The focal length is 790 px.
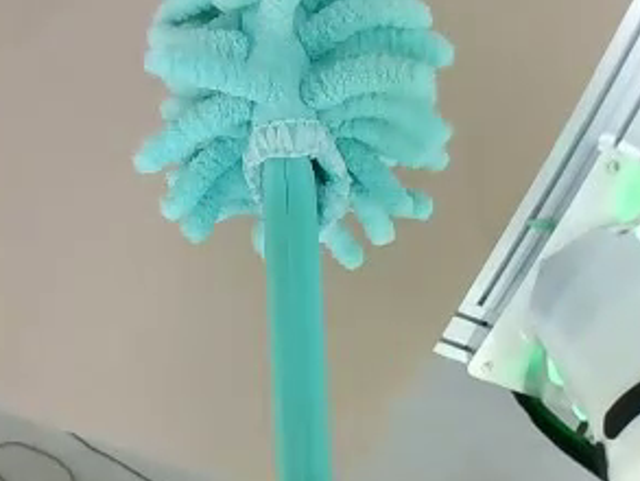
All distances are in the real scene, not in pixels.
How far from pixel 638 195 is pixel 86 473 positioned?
156.6cm

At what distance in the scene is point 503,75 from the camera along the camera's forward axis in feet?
1.437

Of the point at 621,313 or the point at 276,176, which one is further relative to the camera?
the point at 621,313

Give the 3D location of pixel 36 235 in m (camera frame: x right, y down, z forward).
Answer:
(-0.181, -0.006, 0.488)

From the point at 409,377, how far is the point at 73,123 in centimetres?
27.9

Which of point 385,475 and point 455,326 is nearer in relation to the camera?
point 455,326

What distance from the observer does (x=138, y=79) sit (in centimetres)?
43.9

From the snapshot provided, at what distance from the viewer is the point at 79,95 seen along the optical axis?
1.456 feet

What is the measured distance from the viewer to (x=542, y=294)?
2.142 feet

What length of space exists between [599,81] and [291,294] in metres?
0.518

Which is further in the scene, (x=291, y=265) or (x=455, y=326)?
(x=455, y=326)

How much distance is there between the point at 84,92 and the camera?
0.443 meters

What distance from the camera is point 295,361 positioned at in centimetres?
13.3

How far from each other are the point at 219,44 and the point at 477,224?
14.21 inches

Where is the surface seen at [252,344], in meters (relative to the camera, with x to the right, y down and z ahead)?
(-0.045, 0.069, 0.530)

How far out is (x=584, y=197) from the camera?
622 millimetres

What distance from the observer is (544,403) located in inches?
27.58
